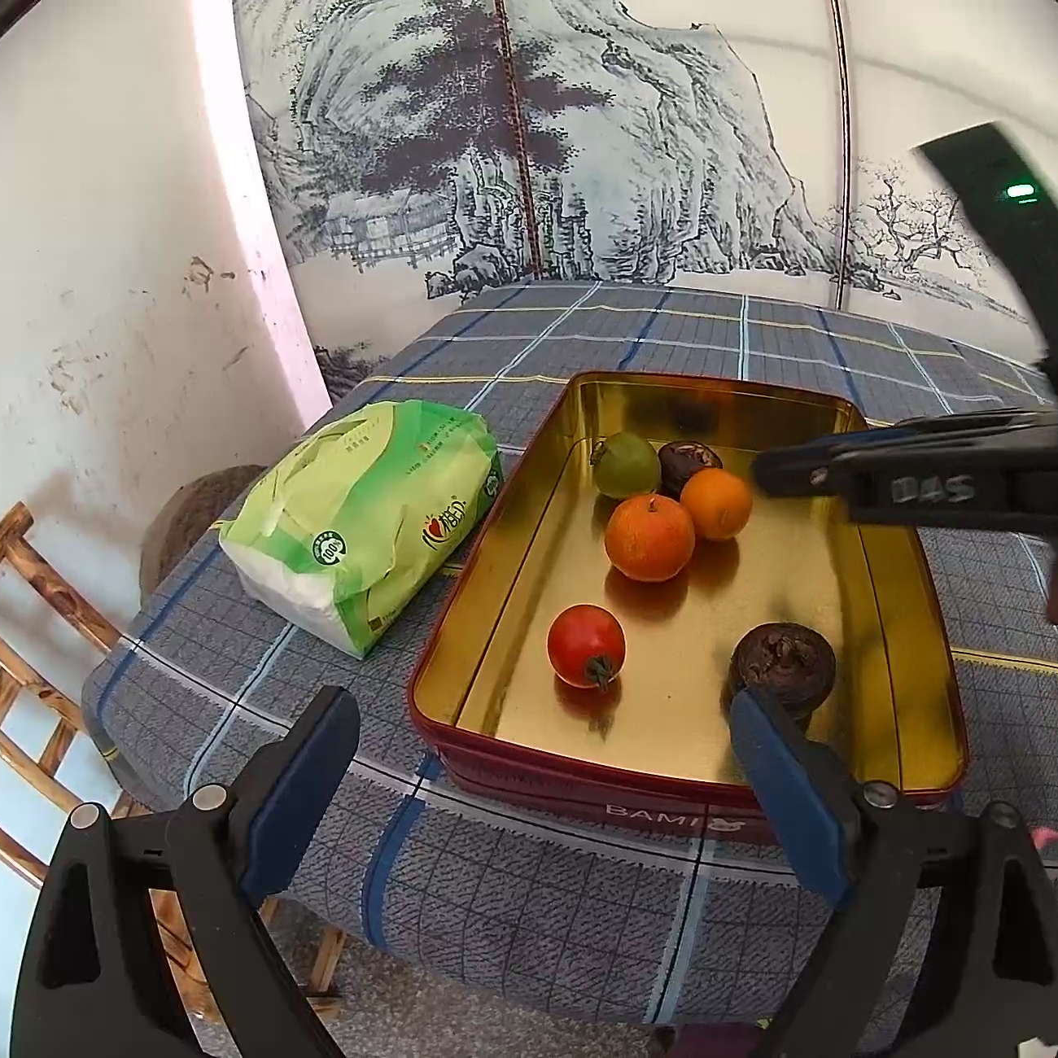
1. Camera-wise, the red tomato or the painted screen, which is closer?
the red tomato
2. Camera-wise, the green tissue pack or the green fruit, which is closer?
the green tissue pack
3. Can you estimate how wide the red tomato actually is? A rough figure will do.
about 29 mm
